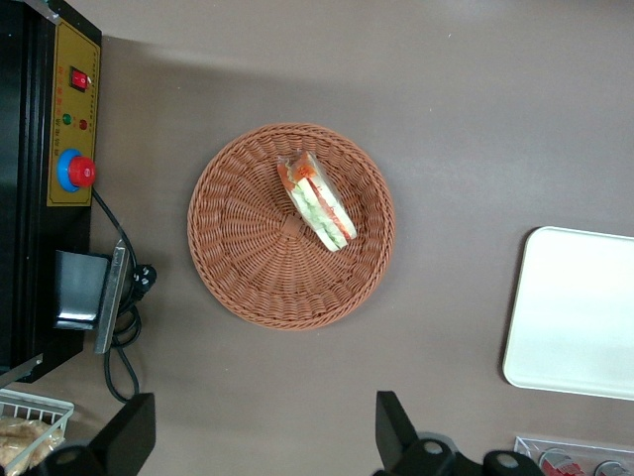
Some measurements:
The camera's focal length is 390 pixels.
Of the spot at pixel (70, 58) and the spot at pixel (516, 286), the spot at pixel (70, 58) is higher.
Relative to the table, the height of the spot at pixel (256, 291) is 2 cm.
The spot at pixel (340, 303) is 4 cm above the table.
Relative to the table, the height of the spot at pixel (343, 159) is 4 cm.
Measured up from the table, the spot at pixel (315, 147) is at 4 cm.
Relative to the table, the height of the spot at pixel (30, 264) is 12 cm.
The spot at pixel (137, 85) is 0 cm above the table.
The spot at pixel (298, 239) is 2 cm above the table.
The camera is 59 cm above the table.
